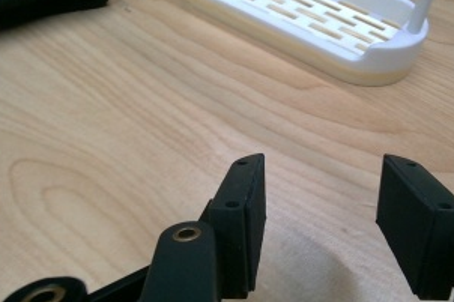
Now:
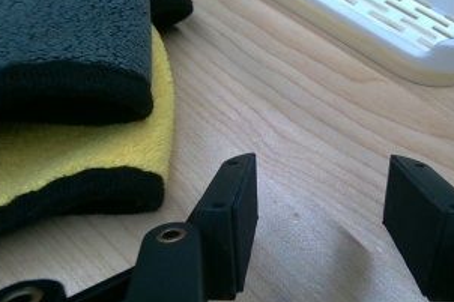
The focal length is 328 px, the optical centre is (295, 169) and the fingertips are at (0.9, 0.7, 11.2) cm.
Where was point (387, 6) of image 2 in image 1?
[326, 17]
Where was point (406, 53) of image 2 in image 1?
[345, 59]
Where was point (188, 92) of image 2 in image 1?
[143, 115]
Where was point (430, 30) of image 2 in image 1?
[367, 35]
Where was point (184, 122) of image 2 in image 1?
[139, 143]
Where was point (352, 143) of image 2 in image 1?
[298, 147]
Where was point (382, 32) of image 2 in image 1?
[322, 42]
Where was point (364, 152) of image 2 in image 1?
[309, 153]
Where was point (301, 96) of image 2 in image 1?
[249, 109]
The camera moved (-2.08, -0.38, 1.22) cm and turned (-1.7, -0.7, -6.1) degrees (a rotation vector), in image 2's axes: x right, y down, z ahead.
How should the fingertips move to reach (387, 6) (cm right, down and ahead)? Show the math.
Match in image 1: (326, 17)
Lens distortion: small
Corrected for the turn = (326, 17) rotated by (1.7, 0.7, 6.1) degrees = (347, 9)
Disparity in x = 347 − 387 = -40 px
Pixels from centre = 347 − 295 = 52 px
Depth = (focal length × move right − pixels from centre × move ahead) ÷ disparity = (328 × (-2.08) − 52 × 1.22) ÷ (-40) = (-682.24 − 63.44) ÷ (-40) = -745.68 ÷ (-40) = 18.6 cm
Right of the camera = (x − centre x) × depth ÷ focal length = (387 − 295) × 18.6 ÷ 328 = 5.2 cm
Down from the camera = (y − centre y) × depth ÷ focal length = (6 − 169) × 18.6 ÷ 328 = -9.2 cm
From the fingertips = (right, down, depth) − fingertips = (5.2, -9.2, 18.6) − (0.9, 0.7, 11.2) = (4.3, -9.9, 7.4) cm
Would closing now pinch that exact spot? no
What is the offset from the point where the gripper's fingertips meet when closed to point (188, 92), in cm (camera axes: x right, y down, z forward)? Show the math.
Match in image 1: (143, 115)
Lens distortion: small
Corrected for the turn = (143, 115) rotated by (1.7, 0.7, 6.1) degrees = (154, 90)
Disparity in x = 154 − 188 = -34 px
Pixels from centre = 154 − 295 = -141 px
Depth = (focal length × move right − pixels from centre × move ahead) ÷ disparity = (328 × (-2.08) − (-141) × 1.22) ÷ (-34) = (-682.24 − (-172.02)) ÷ (-34) = -510.22 ÷ (-34) = 15.0 cm
Right of the camera = (x − centre x) × depth ÷ focal length = (188 − 295) × 15.0 ÷ 328 = -4.9 cm
Down from the camera = (y − centre y) × depth ÷ focal length = (92 − 169) × 15.0 ÷ 328 = -3.5 cm
From the fingertips = (right, down, depth) − fingertips = (-4.9, -3.5, 15.0) − (0.9, 0.7, 11.2) = (-5.8, -4.2, 3.8) cm
Would closing now pinch that exact spot? no
